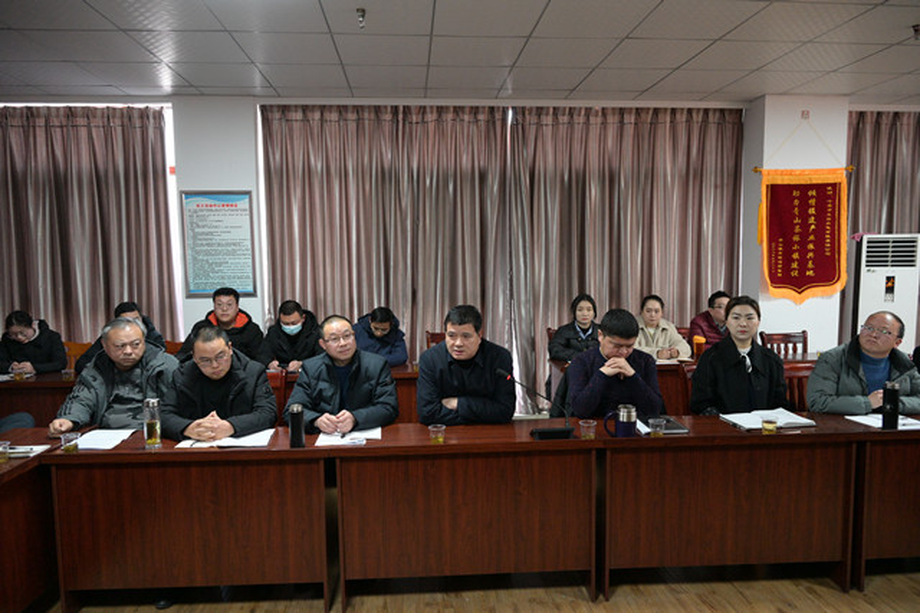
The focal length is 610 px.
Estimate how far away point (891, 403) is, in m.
2.790
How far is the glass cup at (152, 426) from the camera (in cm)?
269.2
